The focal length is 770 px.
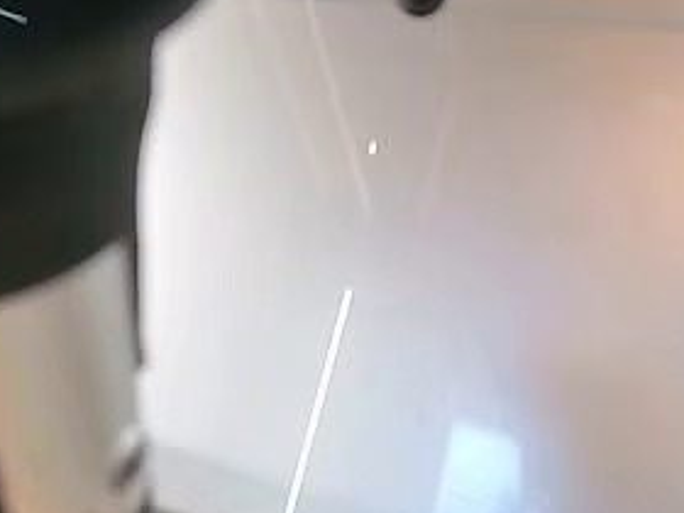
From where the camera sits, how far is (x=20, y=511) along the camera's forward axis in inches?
3.45

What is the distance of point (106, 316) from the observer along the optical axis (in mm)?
79

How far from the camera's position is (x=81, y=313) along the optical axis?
7.7 centimetres

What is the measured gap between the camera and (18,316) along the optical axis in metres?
0.072

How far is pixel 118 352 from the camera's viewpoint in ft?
0.275

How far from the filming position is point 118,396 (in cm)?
8.7

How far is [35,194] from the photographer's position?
66mm

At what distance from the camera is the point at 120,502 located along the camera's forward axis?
0.314 ft

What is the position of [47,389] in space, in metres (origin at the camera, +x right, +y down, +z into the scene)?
(-0.030, 0.013, 0.079)

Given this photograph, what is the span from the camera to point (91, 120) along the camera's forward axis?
0.065m
